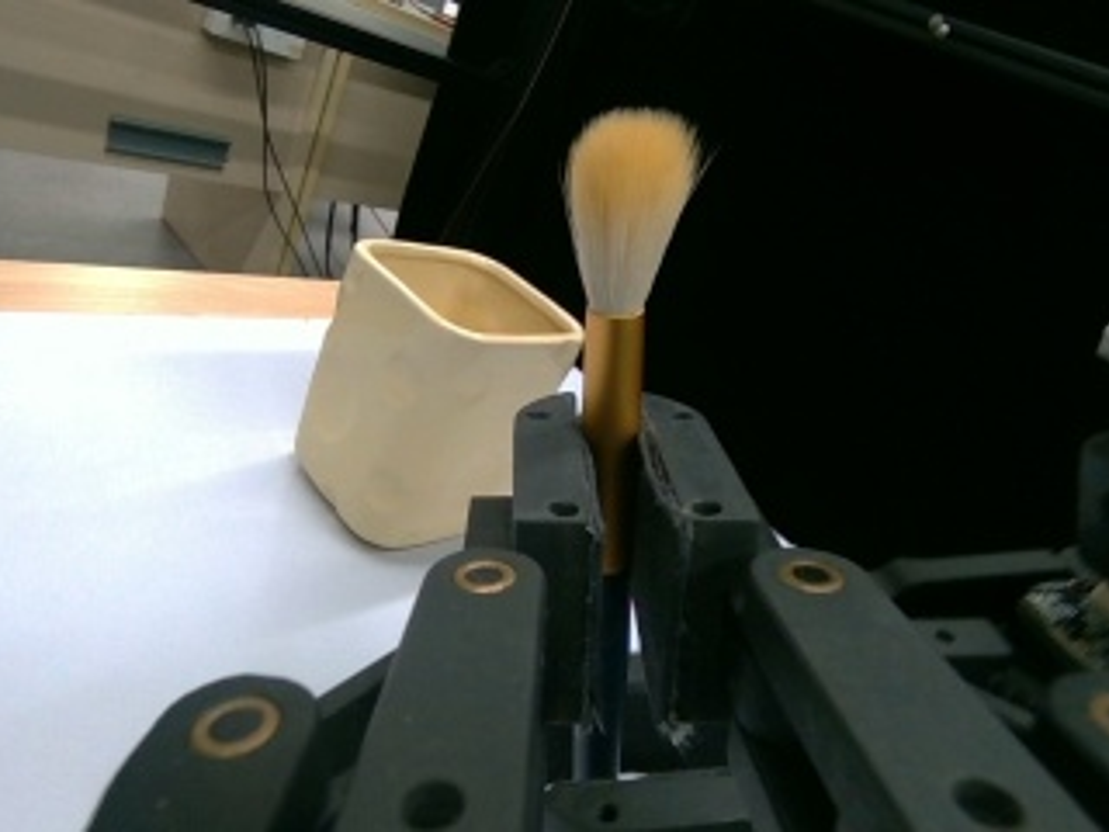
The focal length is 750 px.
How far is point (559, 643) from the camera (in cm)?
8.3
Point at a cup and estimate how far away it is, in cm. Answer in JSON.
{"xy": [434, 393], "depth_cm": 27.5}
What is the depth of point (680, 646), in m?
0.083
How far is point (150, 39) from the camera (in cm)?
124.6
